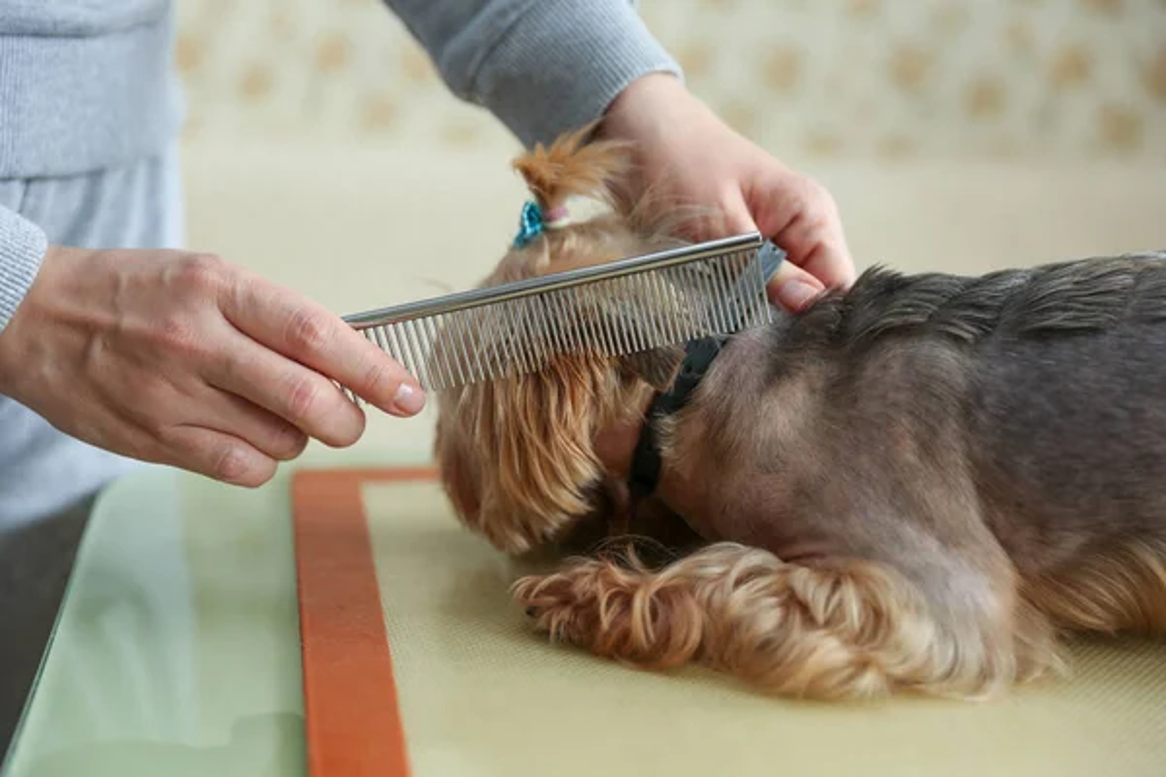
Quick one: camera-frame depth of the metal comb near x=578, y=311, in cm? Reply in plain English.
The metal comb near x=578, y=311 sits about 75.0 centimetres away.

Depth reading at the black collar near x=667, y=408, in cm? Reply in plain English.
Close to 77.1 centimetres.

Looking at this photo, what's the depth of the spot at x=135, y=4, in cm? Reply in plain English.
Maybe 85.9 centimetres.

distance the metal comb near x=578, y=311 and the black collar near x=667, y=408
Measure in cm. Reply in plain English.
Roughly 5.6 centimetres in a straight line.

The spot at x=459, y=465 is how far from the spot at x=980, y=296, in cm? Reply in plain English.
roughly 22.5 centimetres

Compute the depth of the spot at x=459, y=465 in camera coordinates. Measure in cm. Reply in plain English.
81.4 centimetres or so.

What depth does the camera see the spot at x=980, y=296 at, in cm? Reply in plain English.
About 73.6 centimetres.

